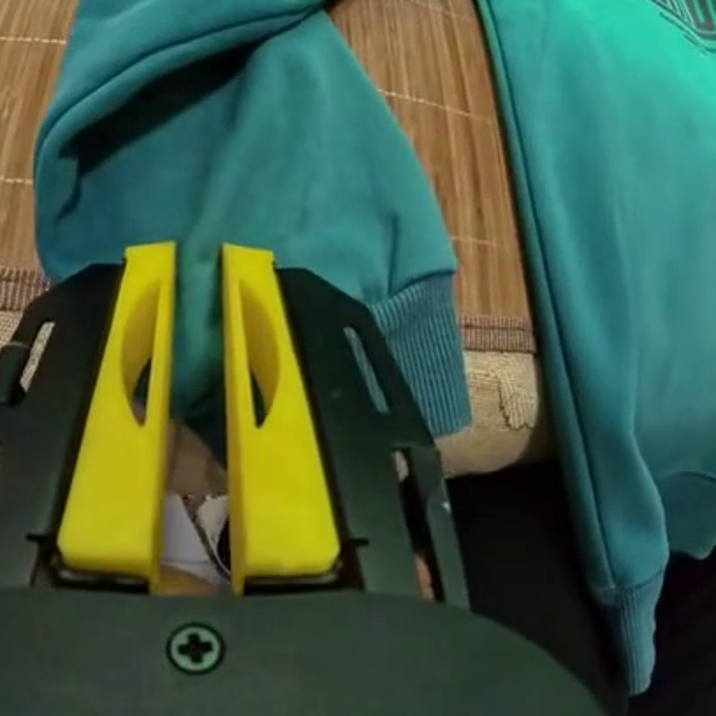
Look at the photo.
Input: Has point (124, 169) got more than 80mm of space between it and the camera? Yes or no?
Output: yes
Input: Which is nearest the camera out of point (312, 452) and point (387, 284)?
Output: point (312, 452)
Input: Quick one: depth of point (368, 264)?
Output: approximately 181mm
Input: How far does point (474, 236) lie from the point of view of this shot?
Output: approximately 224mm
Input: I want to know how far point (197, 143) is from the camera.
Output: approximately 161mm
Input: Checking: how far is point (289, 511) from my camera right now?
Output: approximately 74mm
